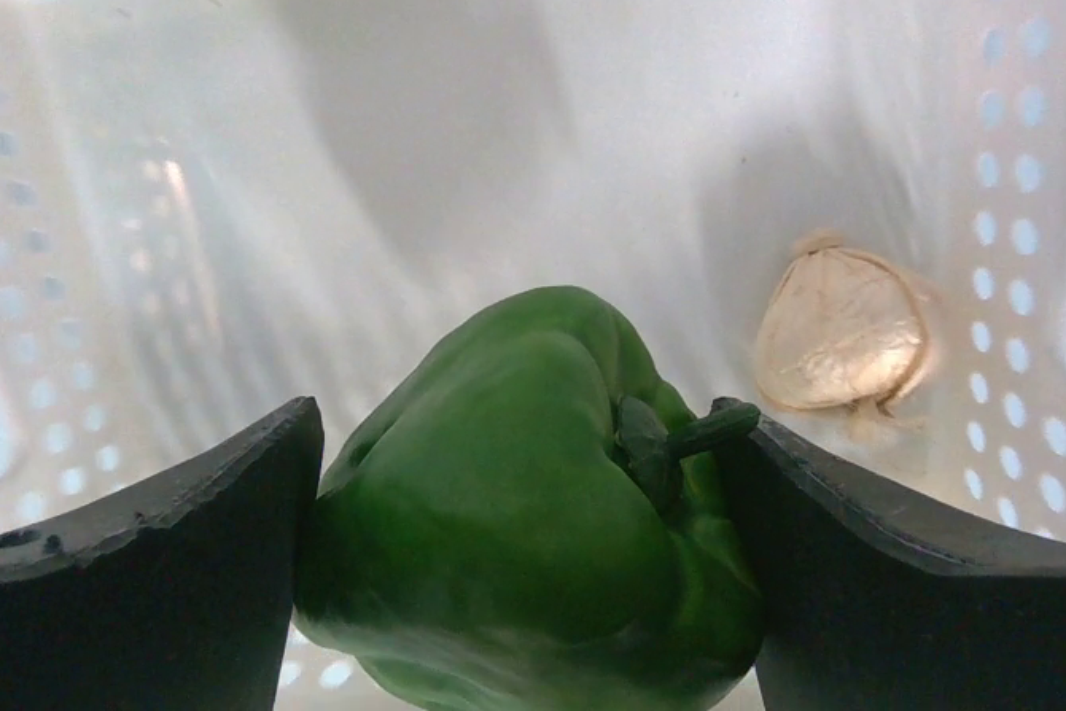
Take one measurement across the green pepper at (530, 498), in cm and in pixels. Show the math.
Actual size ≈ 7.0 cm
Edge pixels: (317, 498), (721, 498)
Size in the image = 721 - 317 = 404 px
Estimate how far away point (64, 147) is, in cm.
21.9
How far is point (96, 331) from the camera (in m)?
0.23
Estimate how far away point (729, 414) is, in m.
0.13
